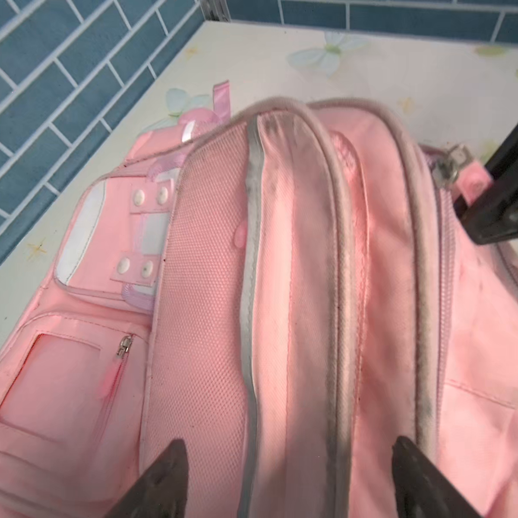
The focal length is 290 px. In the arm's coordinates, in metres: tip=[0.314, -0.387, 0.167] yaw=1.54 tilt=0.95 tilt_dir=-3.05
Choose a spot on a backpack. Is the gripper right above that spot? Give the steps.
Backpack: at (271, 310)
Going straight down, the gripper lands at: (298, 440)
Gap right in the image ≈ -0.008 m
Gap up in the image ≈ 0.046 m
Image right, in the arm's axes = (cos(yaw), sin(yaw)) = (cos(1.54), sin(1.54)) = (0.031, 1.000)
Image up, in the arm's axes = (-sin(yaw), cos(yaw)) = (-1.000, 0.031)
Move = gap right × image right + gap up × image up = -0.008 × (0.031, 1.000) + 0.046 × (-1.000, 0.031) = (-0.046, -0.007) m
Target = tip + move = (0.314, -0.387) + (-0.046, -0.007) = (0.268, -0.394) m
Distance to move = √((-0.046)² + (-0.007)²) = 0.047 m
Lined up (within 0.02 m)? 0.047 ≥ 0.02, so no
